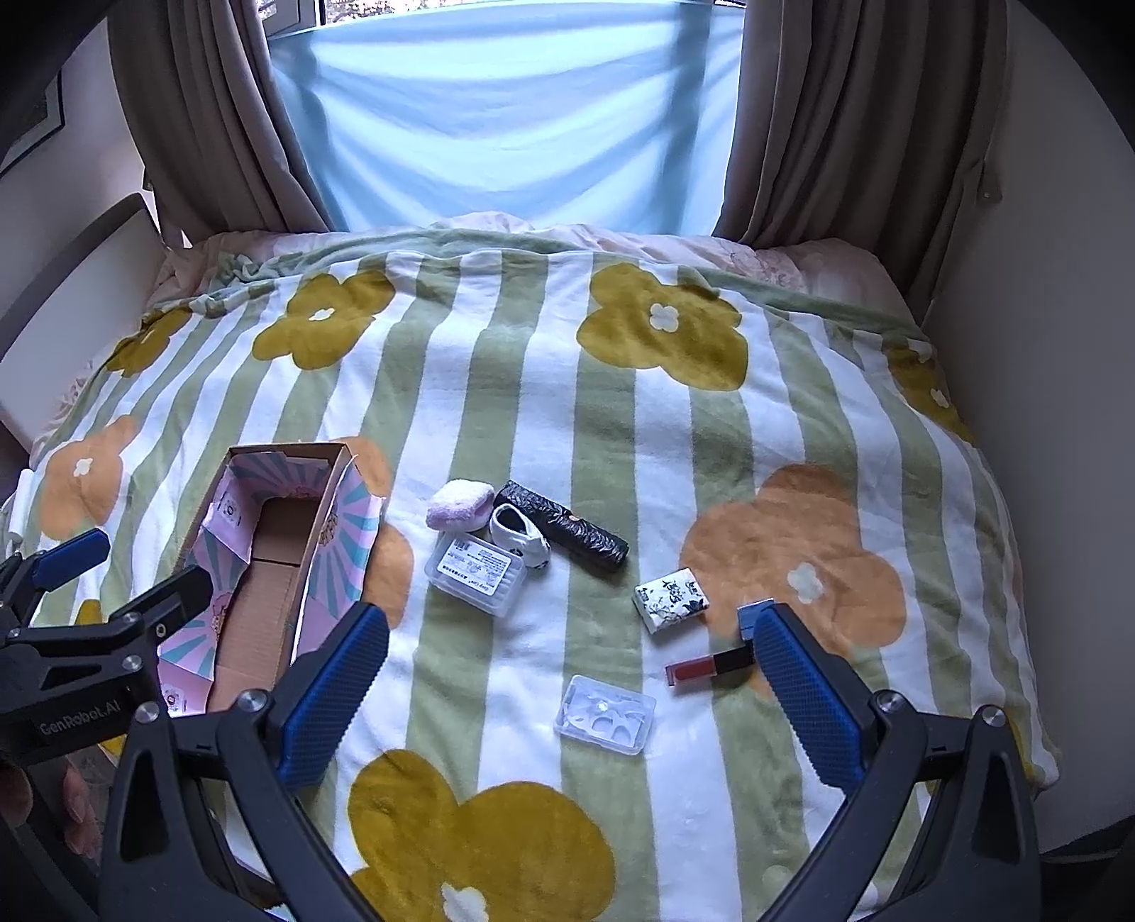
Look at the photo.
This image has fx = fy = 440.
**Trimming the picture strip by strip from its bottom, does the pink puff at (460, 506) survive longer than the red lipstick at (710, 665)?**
yes

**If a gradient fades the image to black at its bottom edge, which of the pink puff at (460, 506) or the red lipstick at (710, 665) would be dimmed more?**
the red lipstick

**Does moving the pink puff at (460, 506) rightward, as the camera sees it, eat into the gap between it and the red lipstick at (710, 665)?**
yes

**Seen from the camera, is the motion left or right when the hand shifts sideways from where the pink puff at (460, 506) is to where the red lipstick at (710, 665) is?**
right

